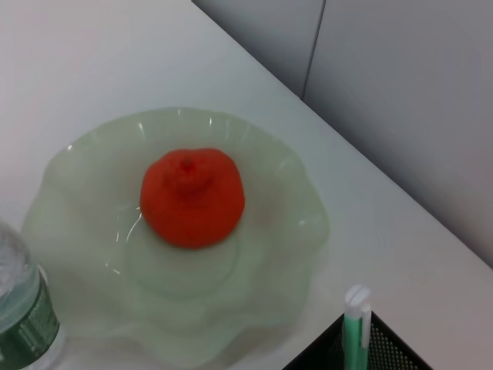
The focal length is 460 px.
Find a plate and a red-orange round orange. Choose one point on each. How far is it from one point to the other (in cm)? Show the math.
Plate: at (120, 283), depth ≈ 35.7 cm
Red-orange round orange: at (192, 196), depth ≈ 34.7 cm
Difference in the image plane ≈ 8.6 cm
Depth difference = 35.7 − 34.7 = 1.0 cm
Total distance = √(difference in the image plane² + depth difference²) = √(8.6² + 1.0²) = 8.7 cm
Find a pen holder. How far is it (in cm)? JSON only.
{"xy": [389, 354], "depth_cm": 25.1}
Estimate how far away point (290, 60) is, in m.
0.539
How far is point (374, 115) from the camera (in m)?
0.476
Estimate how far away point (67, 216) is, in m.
0.354
